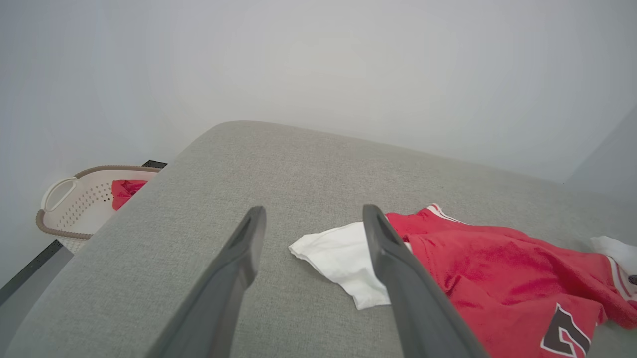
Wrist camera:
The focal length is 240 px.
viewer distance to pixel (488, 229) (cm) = 30
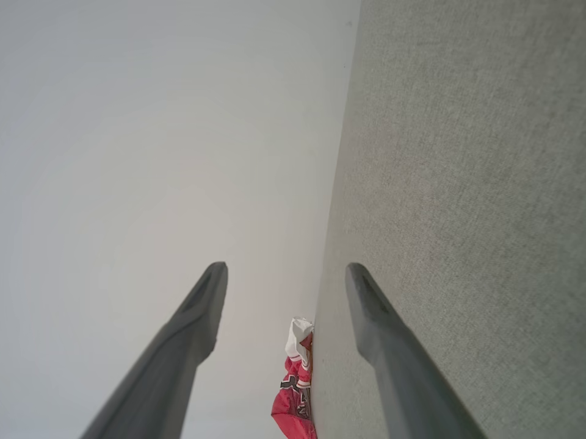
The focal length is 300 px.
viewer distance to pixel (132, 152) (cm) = 58
